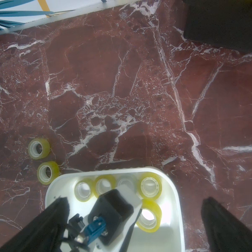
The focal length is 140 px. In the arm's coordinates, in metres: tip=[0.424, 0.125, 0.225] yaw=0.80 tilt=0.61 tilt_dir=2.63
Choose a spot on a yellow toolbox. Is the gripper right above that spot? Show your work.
Yellow toolbox: at (241, 26)
Spot straight below the gripper: (149, 167)
Offset right in the image ≈ 0.145 m
Offset up in the image ≈ 0.205 m
Image right, in the arm's axes = (cos(yaw), sin(yaw)) = (cos(0.80), sin(0.80)) = (0.697, 0.717)
Image up, in the arm's axes = (-sin(yaw), cos(yaw)) = (-0.717, 0.697)
Move = offset right * image right + offset up * image up = 0.145 * (0.697, 0.717) + 0.205 * (-0.717, 0.697) = (-0.046, 0.247) m
Goal = tip + move = (0.424, 0.125) + (-0.046, 0.247) = (0.378, 0.372) m
Length of the move = sqrt((-0.046)^2 + 0.247^2) = 0.251 m
Lined up (within 0.02 m)? 0.251 >= 0.02, so no
